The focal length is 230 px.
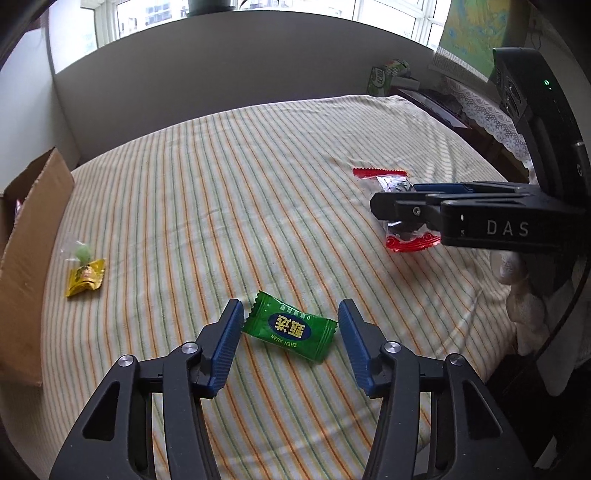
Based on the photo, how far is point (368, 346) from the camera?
3.01 inches

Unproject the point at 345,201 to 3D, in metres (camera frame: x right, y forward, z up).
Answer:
(0.045, 0.184, 0.037)

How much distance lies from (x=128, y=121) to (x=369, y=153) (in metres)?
0.687

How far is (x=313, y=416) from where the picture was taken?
0.095m

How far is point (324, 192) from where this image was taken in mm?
189

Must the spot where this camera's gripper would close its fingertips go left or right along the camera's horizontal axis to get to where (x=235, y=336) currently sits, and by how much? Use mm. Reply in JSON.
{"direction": "left", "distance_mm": 26}

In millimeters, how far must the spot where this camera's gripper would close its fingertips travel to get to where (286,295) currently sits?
6

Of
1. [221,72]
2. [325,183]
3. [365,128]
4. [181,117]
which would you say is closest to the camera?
[325,183]

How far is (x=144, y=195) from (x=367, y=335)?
208mm

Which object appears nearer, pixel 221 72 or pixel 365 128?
pixel 365 128

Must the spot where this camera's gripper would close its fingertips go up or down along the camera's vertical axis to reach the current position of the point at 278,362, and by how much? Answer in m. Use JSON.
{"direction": "down", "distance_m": 0.029}

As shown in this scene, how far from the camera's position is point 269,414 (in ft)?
0.309

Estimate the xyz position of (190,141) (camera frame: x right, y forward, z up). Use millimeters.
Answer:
(-117, 226, 120)

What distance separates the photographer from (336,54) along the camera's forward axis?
1.910 ft

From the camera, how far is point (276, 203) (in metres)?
0.178

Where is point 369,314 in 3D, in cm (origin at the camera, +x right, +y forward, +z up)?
(4.8, 12.9, -4.2)

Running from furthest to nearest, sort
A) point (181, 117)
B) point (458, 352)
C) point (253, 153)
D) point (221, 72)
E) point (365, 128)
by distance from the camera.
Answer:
point (181, 117)
point (221, 72)
point (365, 128)
point (253, 153)
point (458, 352)

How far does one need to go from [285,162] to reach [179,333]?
0.173 meters

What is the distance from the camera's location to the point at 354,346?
3.34 inches

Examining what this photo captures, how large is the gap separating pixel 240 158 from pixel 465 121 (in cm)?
105.2

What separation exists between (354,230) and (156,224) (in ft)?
0.509

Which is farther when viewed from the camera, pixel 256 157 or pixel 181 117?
pixel 181 117

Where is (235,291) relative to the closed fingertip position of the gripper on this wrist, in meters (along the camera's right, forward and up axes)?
(-0.034, 0.002, 0.007)

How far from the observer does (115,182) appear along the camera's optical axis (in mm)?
186

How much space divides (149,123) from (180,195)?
58.7 cm

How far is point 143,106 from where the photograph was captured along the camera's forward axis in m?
0.472

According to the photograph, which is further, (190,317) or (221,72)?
(221,72)
